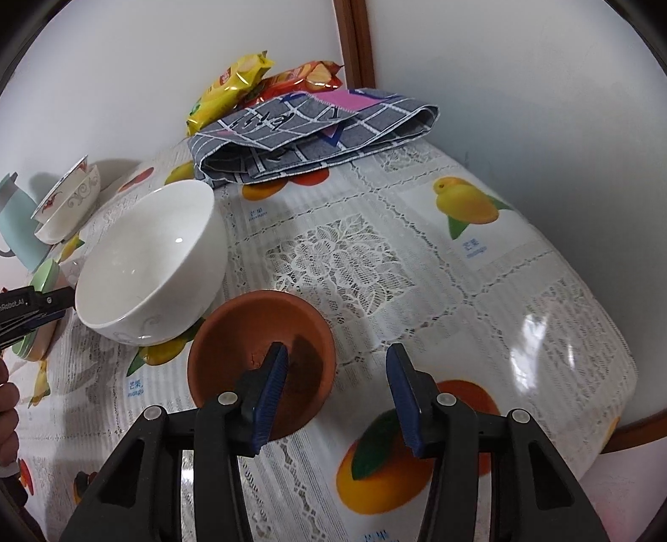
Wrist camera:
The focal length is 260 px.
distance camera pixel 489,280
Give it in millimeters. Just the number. 135
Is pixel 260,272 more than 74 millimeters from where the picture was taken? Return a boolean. True
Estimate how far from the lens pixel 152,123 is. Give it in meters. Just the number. 0.390
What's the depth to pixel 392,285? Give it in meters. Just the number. 0.147
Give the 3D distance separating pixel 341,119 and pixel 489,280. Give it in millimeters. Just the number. 212
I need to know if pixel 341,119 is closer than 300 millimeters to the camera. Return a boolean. True
